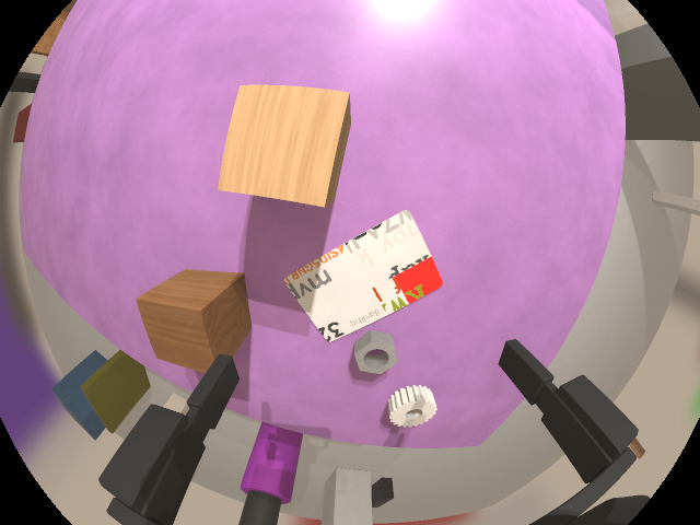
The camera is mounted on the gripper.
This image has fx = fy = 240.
Q: Which is nearest the camera out of pixel (264,372) and the block at (287,143)?
A: It looks like the block at (287,143) is nearer.
Q: distance the nut at (378,360) and the block at (287,143)
A: About 0.141 m apart.
Q: What is the distance between the camera and the card at (366,278)?
A: Maybe 0.142 m.
Q: How far into the scene is the gear at (411,401), counting from the camera?
A: The camera is 0.154 m from the gear at (411,401).
